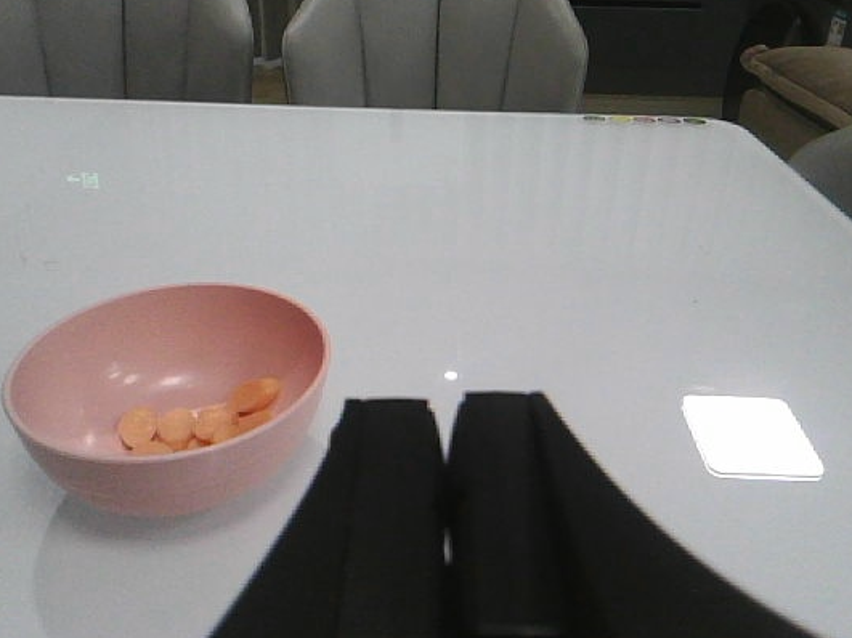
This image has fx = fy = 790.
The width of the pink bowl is 12 centimetres.
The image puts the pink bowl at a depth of 40 centimetres.
